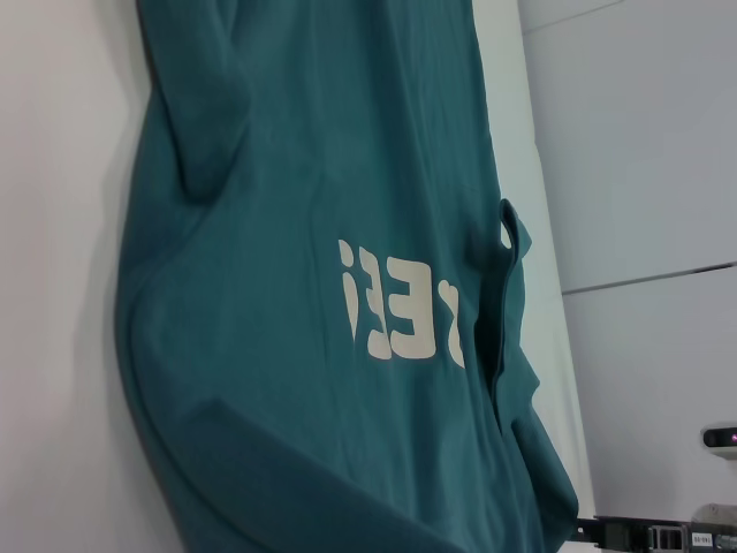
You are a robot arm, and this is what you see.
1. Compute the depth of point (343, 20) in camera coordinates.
It's about 37.3 cm away.
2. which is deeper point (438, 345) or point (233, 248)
It's point (438, 345).
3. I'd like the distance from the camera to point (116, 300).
That's 19.2 cm.
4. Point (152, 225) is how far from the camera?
Maybe 19.9 cm.
